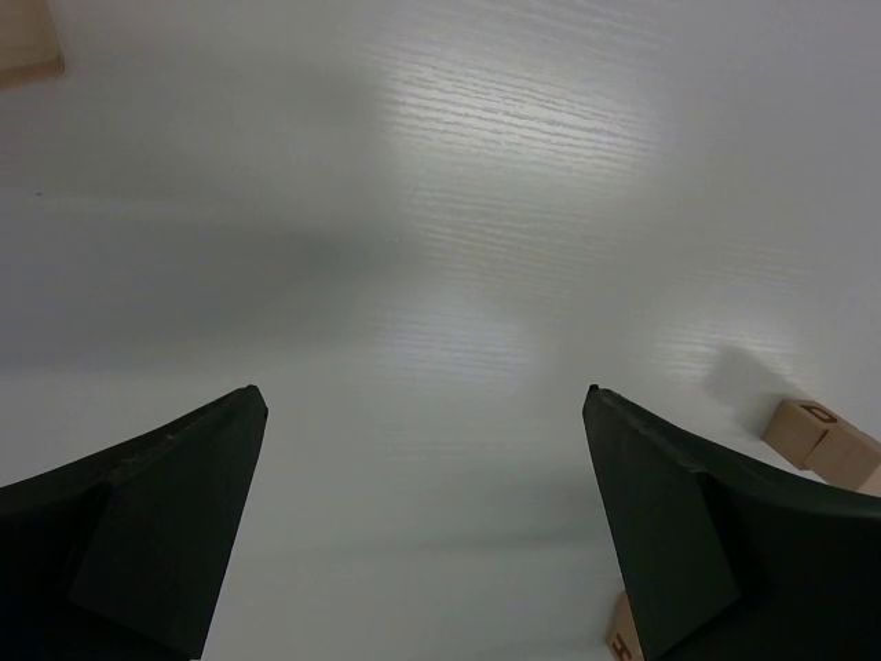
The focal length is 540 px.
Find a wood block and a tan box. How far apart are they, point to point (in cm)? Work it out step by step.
Wood block: pixel (800, 423), depth ≈ 31.1 cm
Tan box: pixel (622, 641), depth ≈ 37.7 cm
Offset across the image ≈ 18.4 cm
Depth offset = 37.7 - 31.1 = 6.6 cm
Distance = sqrt(offset across the image^2 + depth offset^2) = sqrt(18.4^2 + 6.6^2) = 19.5 cm
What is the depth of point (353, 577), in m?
0.296
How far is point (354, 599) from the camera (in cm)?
30.4
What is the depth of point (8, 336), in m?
0.194
